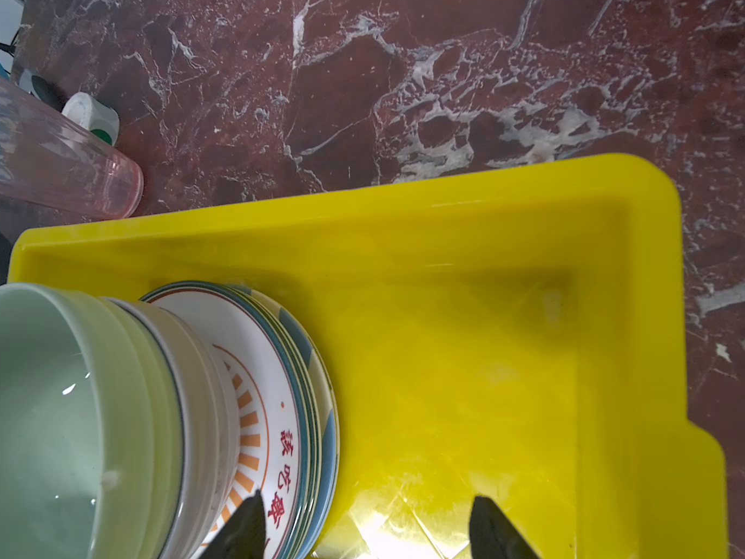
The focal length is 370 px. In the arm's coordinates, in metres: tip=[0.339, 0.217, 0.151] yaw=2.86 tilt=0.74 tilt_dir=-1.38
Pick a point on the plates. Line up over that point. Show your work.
Plates: pixel (318, 392)
Going straight down, the gripper lands at: (447, 436)
Gap right in the image ≈ -0.072 m
Gap up in the image ≈ 0.024 m
Image right, in the arm's axes = (cos(yaw), sin(yaw)) = (cos(2.86), sin(2.86)) = (-0.961, 0.278)
Image up, in the arm's axes = (-sin(yaw), cos(yaw)) = (-0.278, -0.961)
Move = gap right · image right + gap up · image up = -0.072 · (-0.961, 0.278) + 0.024 · (-0.278, -0.961) = (0.063, -0.043) m
Target = tip + move = (0.339, 0.217) + (0.063, -0.043) = (0.402, 0.174) m
Length of the move = √(0.063² + (-0.043)²) = 0.076 m
Lined up before moving (within 0.02 m)? 0.076 ≥ 0.02, so no
